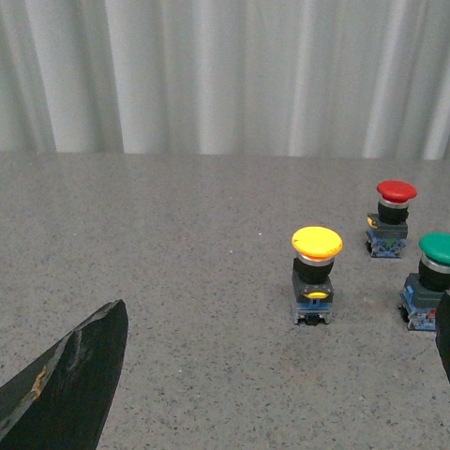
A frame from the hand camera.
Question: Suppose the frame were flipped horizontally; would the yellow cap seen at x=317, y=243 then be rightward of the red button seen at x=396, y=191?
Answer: yes

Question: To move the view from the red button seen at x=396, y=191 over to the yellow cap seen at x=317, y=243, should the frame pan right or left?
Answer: left

